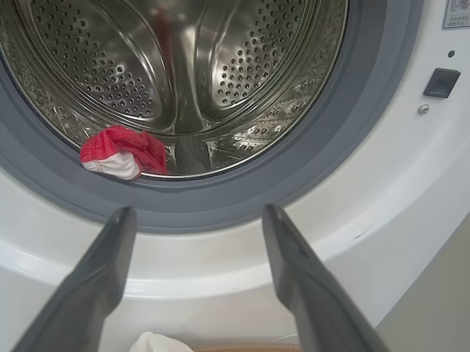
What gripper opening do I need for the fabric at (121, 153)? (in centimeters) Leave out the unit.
5.3
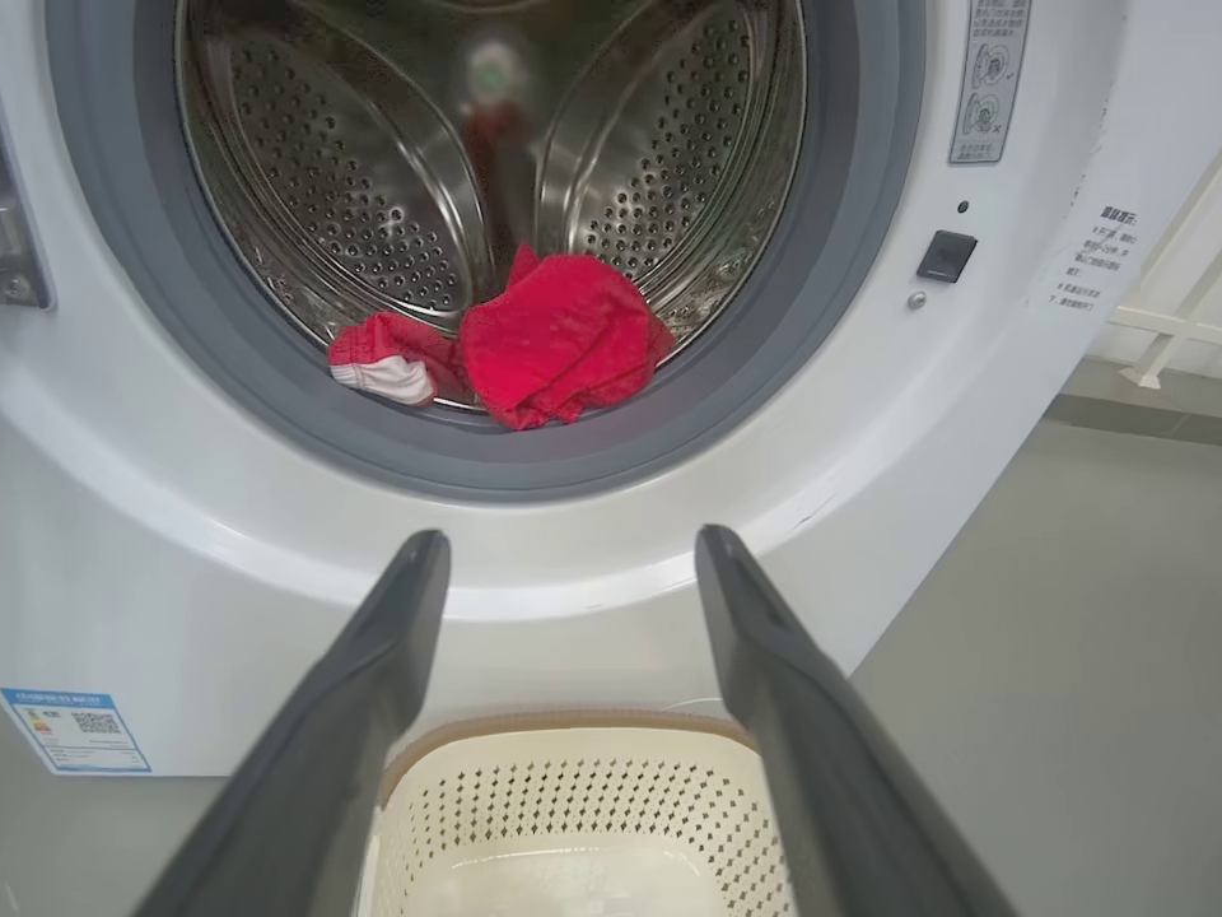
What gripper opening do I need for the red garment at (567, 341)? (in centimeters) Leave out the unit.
9.6
